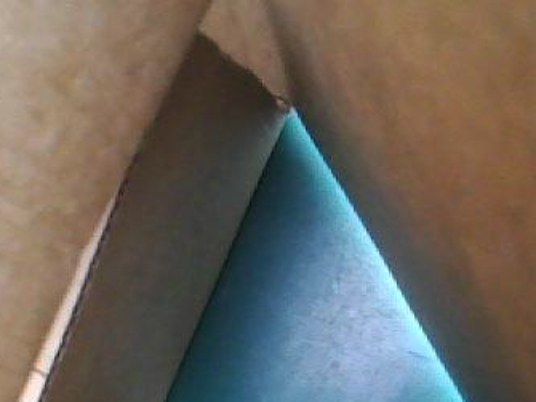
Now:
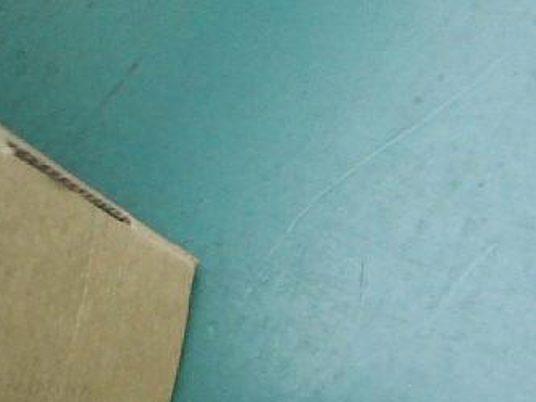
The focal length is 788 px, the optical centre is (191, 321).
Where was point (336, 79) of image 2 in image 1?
out of view
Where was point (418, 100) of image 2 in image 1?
out of view
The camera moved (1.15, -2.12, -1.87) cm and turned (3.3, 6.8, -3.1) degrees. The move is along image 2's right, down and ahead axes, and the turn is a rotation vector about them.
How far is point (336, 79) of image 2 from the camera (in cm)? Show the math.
Match in image 1: out of view, so can't triangulate
Estimated depth ≈ 23.9 cm
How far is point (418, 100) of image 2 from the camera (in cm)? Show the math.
Match in image 1: out of view, so can't triangulate
Estimated depth ≈ 23.3 cm
